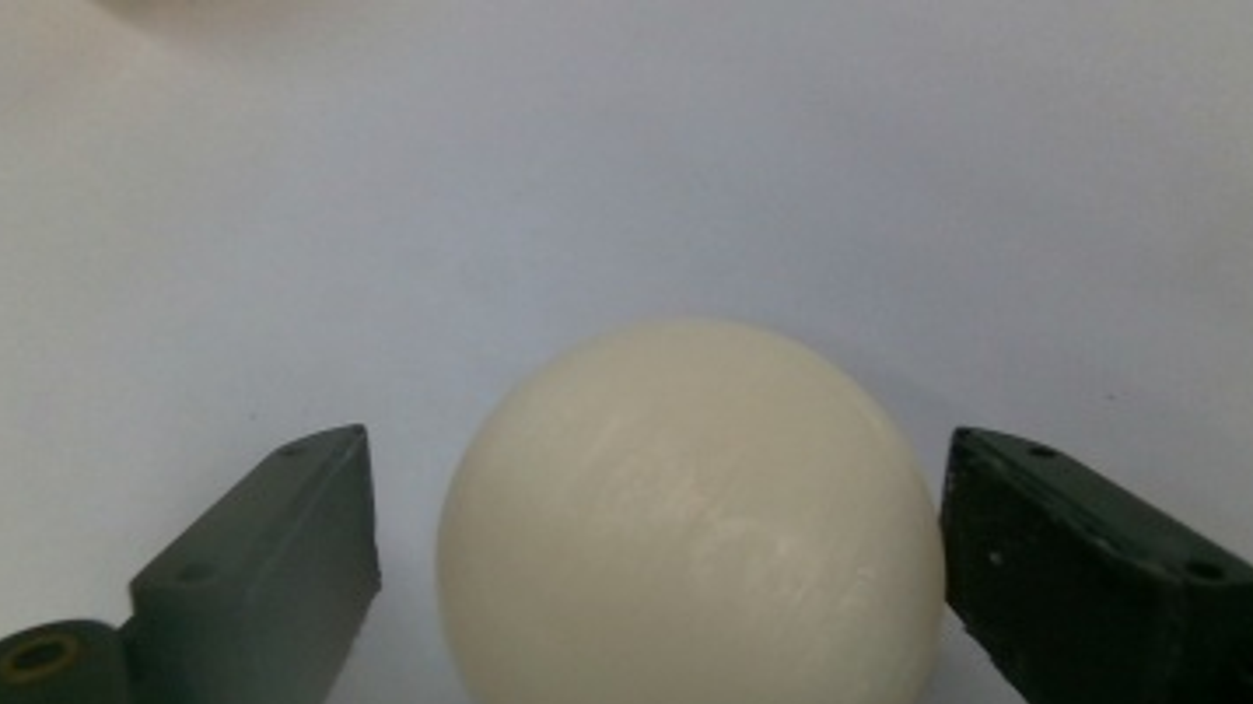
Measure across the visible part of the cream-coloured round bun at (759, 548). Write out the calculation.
Physical size ≈ 5.9 cm
Opposite edges: (463, 668), (921, 484)
Size in the image = √((921 - 463)² + (668 - 484)²) = 494 px
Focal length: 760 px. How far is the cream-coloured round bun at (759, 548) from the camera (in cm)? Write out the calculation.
Distance from the camera = focal length × physical size / size in the image = 760 × 5.9 / 494 = 9.1 cm
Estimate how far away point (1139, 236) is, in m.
0.14
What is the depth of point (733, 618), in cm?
8.8
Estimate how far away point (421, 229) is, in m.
0.16
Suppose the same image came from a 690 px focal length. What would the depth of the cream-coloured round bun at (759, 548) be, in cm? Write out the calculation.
Distance from the camera = focal length × physical size / size in the image = 690 × 5.9 / 494 = 8.2 cm
